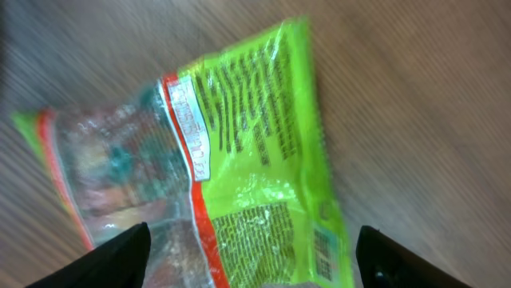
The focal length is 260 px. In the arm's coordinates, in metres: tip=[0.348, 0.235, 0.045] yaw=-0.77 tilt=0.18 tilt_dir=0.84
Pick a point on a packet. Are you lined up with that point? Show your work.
Packet: at (196, 159)
Where the gripper would land: (254, 181)
Offset right in the image ≈ -0.033 m
Offset up in the image ≈ 0.011 m
Image right, in the arm's axes = (cos(yaw), sin(yaw)) = (cos(-0.77), sin(-0.77)) = (0.718, -0.696)
Image up, in the arm's axes = (-sin(yaw), cos(yaw)) = (0.696, 0.718)
Move = offset right · image right + offset up · image up = -0.033 · (0.718, -0.696) + 0.011 · (0.696, 0.718) = (-0.016, 0.031) m
Goal = tip + move = (0.348, 0.235) + (-0.016, 0.031) = (0.332, 0.266) m
Distance to move = √((-0.016)² + 0.031²) = 0.035 m
Lined up (within 0.02 m)? 0.035 ≥ 0.02, so no
